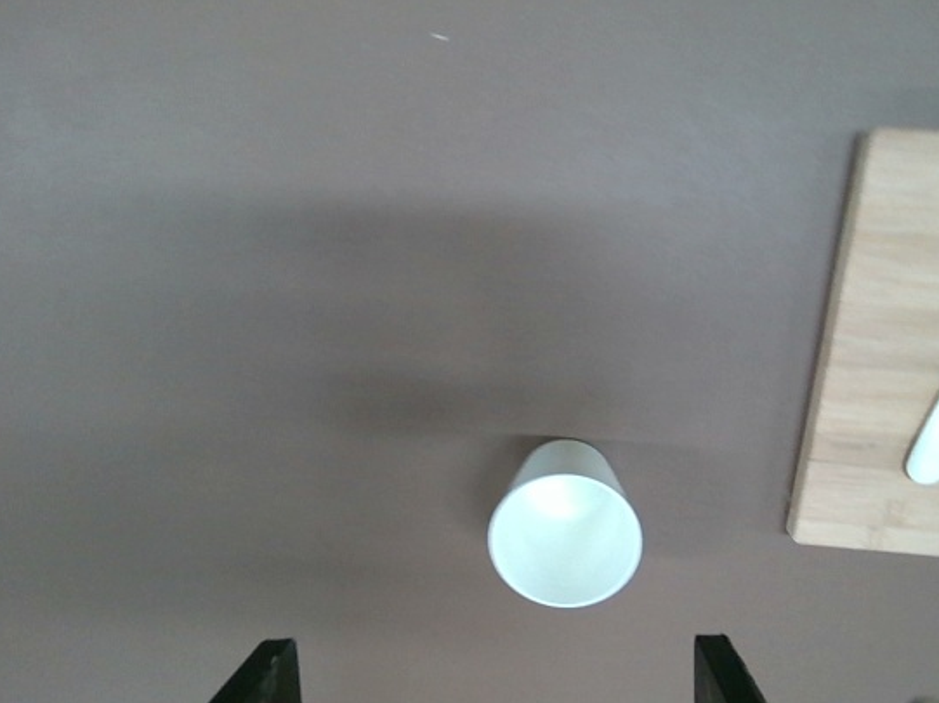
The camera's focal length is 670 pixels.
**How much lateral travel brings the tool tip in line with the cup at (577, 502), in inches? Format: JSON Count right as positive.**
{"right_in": 1.4}

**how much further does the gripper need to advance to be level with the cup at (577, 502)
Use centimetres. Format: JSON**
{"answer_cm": 25.3}

